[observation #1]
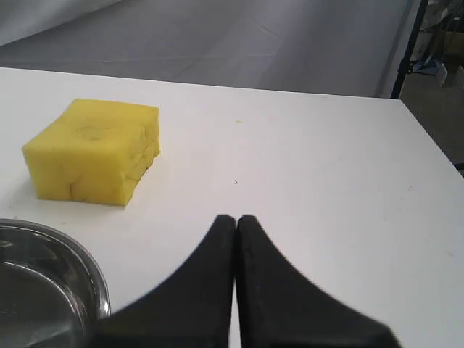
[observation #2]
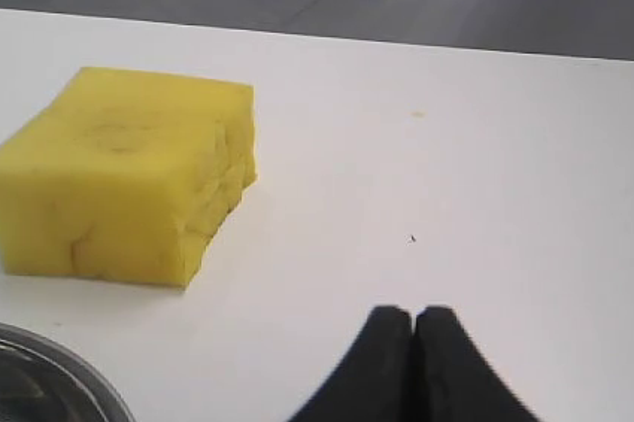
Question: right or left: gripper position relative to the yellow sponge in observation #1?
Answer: Right

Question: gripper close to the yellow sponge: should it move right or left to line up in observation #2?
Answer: Left

